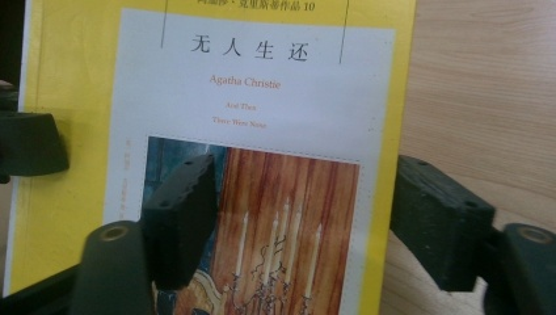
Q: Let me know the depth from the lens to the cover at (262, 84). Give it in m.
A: 0.092 meters.
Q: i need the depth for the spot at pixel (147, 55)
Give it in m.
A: 0.097 meters.
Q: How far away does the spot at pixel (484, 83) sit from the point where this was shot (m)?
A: 0.176 meters.
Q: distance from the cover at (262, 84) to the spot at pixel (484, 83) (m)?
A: 0.160 meters.
